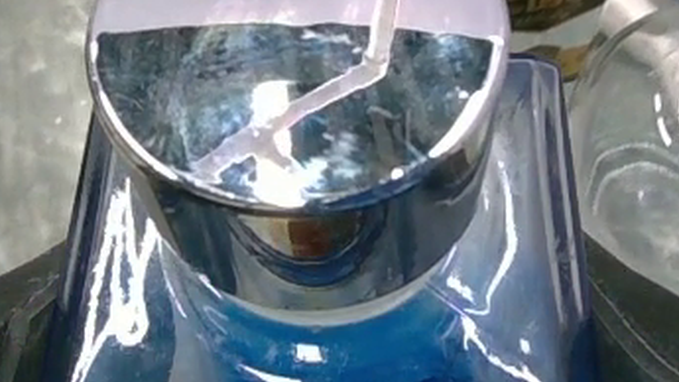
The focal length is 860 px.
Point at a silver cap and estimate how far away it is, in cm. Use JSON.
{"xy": [302, 56], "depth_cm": 7.2}
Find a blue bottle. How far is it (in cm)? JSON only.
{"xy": [317, 379], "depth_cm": 8.4}
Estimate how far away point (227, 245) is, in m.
0.072
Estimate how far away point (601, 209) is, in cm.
26.3
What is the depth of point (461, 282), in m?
0.089
